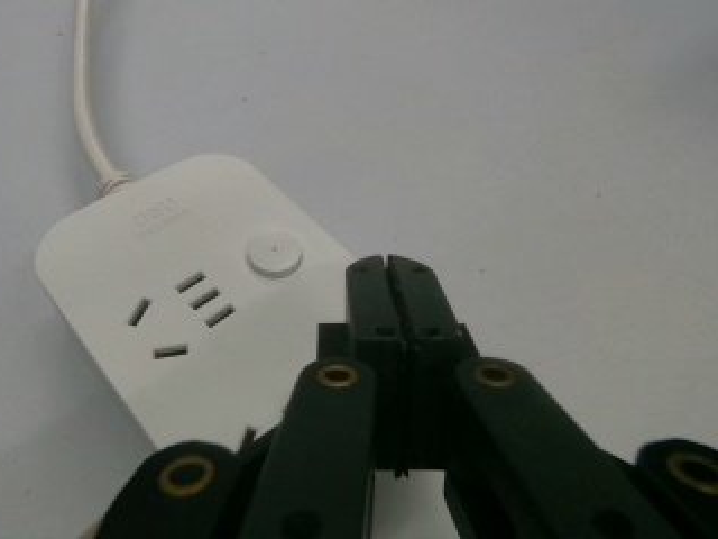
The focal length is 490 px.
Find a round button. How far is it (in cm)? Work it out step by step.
Position in the image: (272, 248)
Edges: (247, 254), (301, 254)
Size in pixels = 301 - 247 = 54 px
Actual size ≈ 1.4 cm
Depth = focal length * actual size / size in pixels = 490 * 1.4 / 54 = 12.7 cm
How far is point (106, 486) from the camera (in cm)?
12.2
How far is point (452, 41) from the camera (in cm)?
26.4
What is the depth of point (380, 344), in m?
0.08
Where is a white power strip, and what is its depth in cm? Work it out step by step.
Position in the image: (189, 270)
Edges: (101, 369), (310, 222)
Size in pixels = sqrt((310 - 101)^2 + (369 - 222)^2) = 256 px
Actual size ≈ 6.5 cm
Depth = focal length * actual size / size in pixels = 490 * 6.5 / 256 = 12.4 cm
